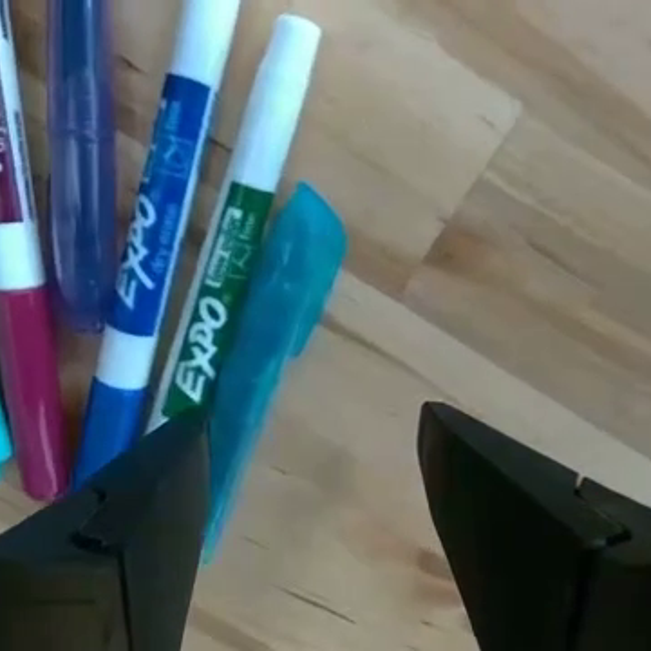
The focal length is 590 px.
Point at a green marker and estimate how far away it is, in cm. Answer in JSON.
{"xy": [208, 319], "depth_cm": 11.6}
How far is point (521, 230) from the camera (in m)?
0.115
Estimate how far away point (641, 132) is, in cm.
10.9
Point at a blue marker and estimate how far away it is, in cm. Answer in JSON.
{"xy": [116, 404], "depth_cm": 12.1}
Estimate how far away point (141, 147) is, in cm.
11.7
